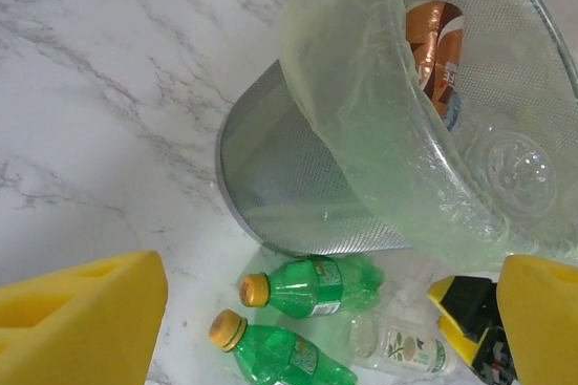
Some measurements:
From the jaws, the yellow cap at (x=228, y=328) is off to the left as seen in the photo.
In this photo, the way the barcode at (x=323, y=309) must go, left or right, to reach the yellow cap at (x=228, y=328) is left.
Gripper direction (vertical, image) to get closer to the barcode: down.
